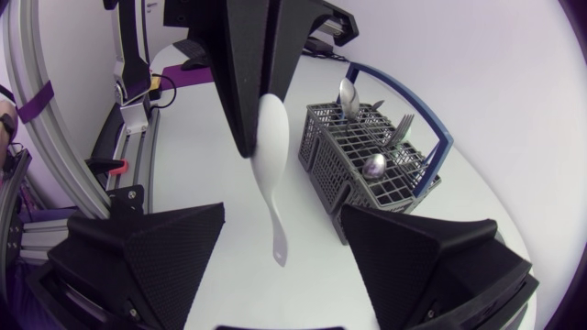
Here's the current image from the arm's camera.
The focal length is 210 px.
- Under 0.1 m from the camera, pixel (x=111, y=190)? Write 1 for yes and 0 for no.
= 0
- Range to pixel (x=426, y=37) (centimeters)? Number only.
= 56.7
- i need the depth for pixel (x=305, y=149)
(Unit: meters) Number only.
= 0.401
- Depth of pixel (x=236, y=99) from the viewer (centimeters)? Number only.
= 7.5
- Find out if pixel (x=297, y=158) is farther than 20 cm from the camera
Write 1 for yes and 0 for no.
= 1
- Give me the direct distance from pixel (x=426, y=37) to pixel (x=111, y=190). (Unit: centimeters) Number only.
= 101.8
